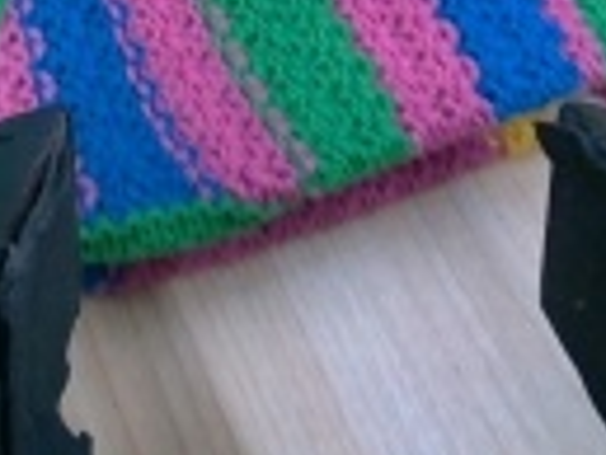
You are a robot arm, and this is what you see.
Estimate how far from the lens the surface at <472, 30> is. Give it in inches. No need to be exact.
6 in
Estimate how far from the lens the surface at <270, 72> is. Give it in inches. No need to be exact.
6 in
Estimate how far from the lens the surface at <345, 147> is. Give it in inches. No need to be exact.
6 in
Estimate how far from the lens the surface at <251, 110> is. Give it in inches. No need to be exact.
6 in
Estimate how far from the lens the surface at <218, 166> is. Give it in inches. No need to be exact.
6 in
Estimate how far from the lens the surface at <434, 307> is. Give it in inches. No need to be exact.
6 in
